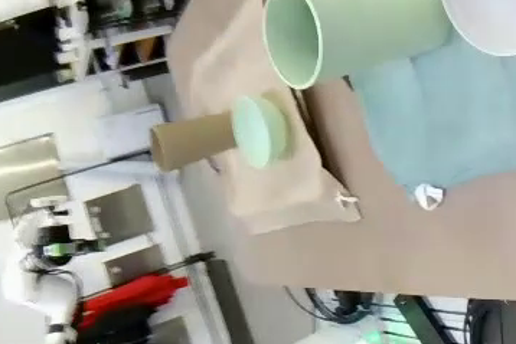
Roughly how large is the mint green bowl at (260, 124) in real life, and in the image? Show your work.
Physical size ≈ 10.3 cm
Edges: (254, 97), (268, 165)
Size in pixels = √((268 - 254)² + (165 - 97)²) = 69 px
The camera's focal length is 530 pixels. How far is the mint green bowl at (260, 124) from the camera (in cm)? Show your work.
Depth = focal length · physical size / size in pixels = 530 · 10.3 / 69 = 79.1 cm
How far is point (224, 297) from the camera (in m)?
4.346
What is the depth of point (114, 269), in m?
4.142
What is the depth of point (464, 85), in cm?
45.5
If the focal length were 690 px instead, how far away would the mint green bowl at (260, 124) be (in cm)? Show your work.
Depth = focal length · physical size / size in pixels = 690 · 10.3 / 69 = 103.0 cm
